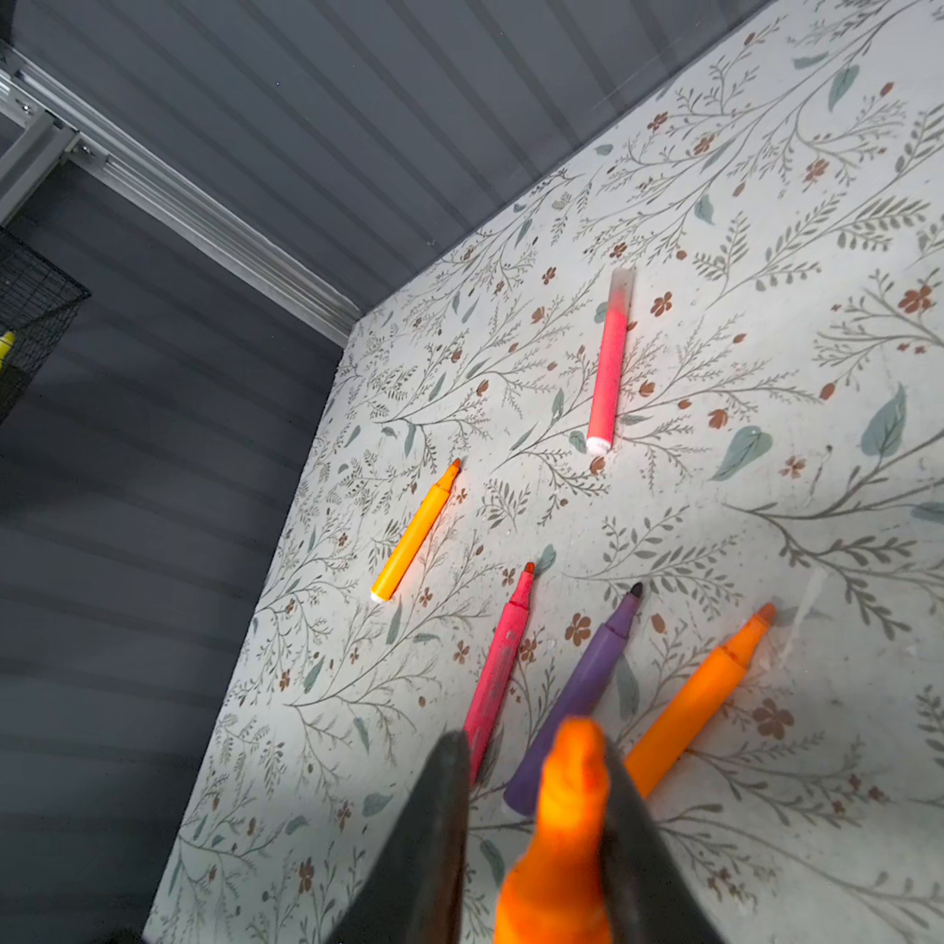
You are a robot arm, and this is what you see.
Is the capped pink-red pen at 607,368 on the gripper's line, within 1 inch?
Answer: nope
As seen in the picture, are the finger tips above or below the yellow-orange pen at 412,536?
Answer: below
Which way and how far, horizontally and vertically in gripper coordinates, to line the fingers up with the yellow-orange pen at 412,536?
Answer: left: 3.3 inches / down: 5.8 inches
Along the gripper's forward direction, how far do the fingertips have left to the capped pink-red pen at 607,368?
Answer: 10.4 inches
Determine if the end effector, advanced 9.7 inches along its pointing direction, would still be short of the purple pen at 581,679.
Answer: nope
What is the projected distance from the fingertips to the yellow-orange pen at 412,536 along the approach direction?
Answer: 11.2 inches
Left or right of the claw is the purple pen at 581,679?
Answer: right
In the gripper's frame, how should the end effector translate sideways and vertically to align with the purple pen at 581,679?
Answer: right: 1.2 inches / down: 4.6 inches
